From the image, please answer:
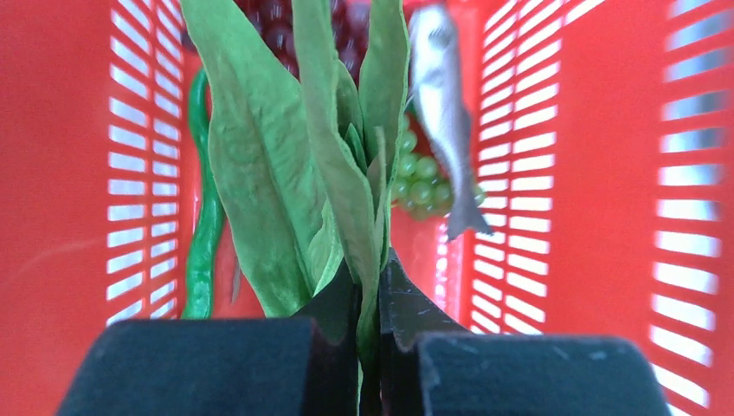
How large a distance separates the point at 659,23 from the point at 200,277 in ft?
1.093

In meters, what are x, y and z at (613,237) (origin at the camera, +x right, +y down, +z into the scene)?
(0.133, 0.016, 0.205)

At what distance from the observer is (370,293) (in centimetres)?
9.8

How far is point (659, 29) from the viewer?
0.598ft

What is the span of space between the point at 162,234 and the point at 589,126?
294 mm

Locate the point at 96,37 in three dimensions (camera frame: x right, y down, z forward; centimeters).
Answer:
(-14.1, -8.6, 18.8)

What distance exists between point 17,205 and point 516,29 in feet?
1.051

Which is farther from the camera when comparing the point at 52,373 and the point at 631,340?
the point at 631,340

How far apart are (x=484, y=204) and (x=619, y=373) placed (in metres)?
0.305

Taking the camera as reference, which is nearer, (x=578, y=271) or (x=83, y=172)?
(x=83, y=172)

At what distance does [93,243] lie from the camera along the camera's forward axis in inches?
7.45

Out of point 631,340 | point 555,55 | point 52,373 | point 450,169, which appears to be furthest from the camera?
point 450,169

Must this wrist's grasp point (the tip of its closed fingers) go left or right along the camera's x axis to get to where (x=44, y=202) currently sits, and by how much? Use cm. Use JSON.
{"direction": "left", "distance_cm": 13.8}

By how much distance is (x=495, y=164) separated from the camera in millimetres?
312

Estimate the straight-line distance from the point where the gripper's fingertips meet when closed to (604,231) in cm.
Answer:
14.5

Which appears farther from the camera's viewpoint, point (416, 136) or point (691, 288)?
point (416, 136)

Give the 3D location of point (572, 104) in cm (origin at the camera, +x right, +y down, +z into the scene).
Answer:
(12.6, -6.5, 23.5)

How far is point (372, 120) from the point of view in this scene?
4.24 inches

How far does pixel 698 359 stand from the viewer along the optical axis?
0.163m

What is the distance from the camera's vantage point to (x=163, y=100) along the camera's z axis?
0.263 meters

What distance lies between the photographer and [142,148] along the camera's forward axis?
23.6 cm

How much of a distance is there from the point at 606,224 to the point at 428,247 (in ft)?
0.524

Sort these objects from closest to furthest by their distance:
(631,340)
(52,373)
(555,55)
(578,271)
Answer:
(52,373), (631,340), (578,271), (555,55)

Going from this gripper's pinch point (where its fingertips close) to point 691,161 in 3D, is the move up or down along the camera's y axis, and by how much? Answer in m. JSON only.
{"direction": "up", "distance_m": 0.040}

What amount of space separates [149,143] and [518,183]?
26.4 cm

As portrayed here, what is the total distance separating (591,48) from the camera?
221mm

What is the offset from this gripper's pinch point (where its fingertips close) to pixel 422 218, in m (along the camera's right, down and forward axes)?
(0.043, -0.010, 0.175)
